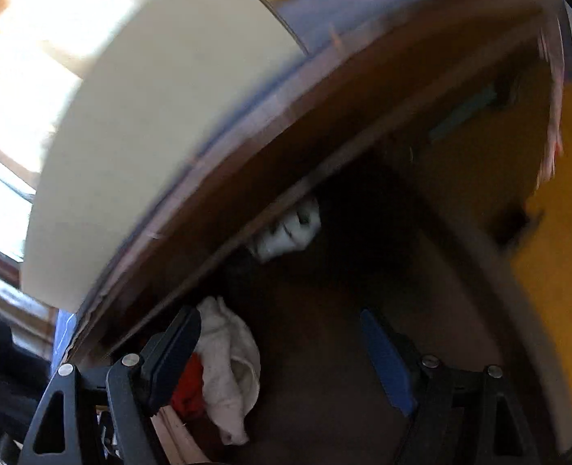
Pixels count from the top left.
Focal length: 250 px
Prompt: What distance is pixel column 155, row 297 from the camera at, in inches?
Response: 6.6 inches.

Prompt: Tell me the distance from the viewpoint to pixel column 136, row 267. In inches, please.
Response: 5.3 inches.

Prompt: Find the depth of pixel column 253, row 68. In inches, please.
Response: 4.6 inches.

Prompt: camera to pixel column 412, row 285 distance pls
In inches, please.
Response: 6.8 inches.

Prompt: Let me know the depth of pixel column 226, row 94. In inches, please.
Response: 4.8 inches.

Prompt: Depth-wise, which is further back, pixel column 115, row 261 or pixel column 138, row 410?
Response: Pixel column 115, row 261.

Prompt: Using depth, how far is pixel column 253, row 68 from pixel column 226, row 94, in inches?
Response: 0.8 inches.

